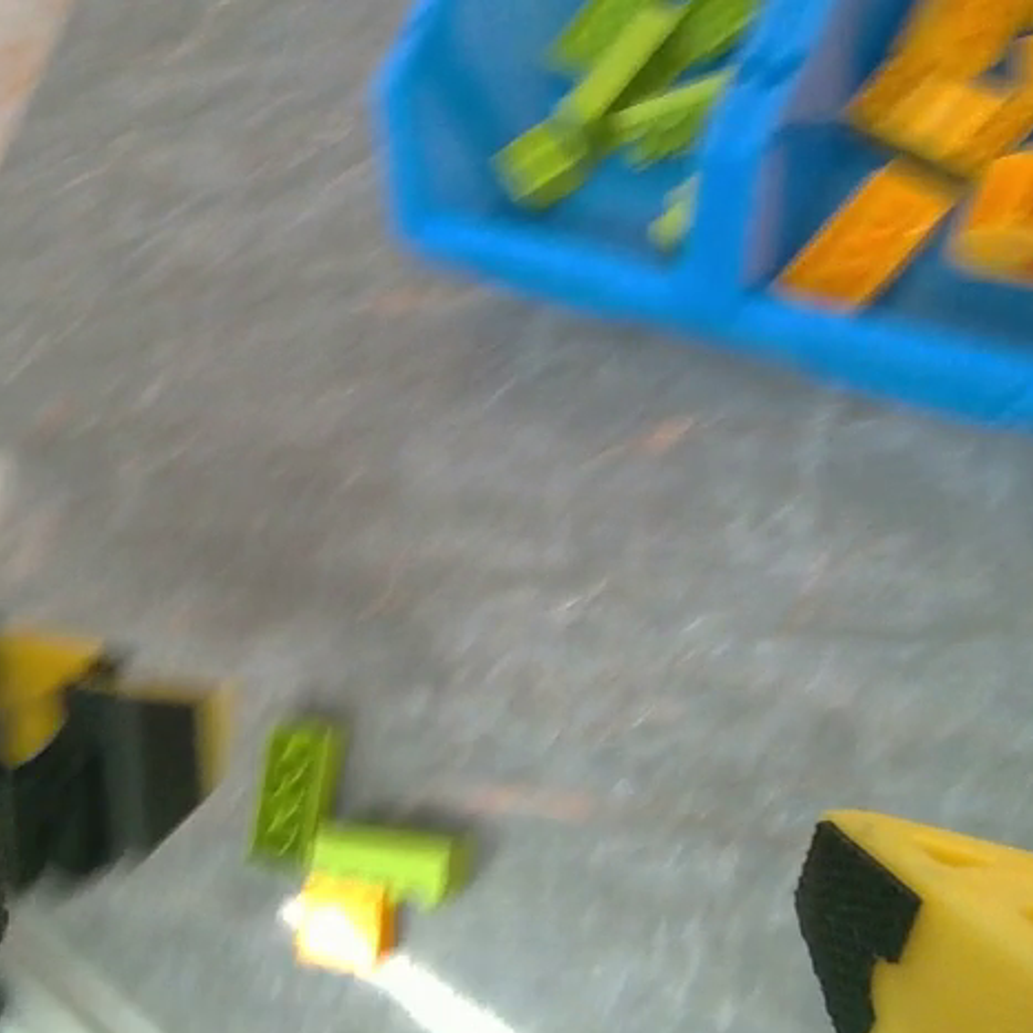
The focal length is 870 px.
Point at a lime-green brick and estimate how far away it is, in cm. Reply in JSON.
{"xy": [421, 863], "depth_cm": 35.9}
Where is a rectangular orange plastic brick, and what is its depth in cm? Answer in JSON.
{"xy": [879, 231], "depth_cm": 34.8}
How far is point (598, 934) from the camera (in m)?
0.353
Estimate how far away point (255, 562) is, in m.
0.465
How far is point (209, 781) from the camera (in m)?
0.297
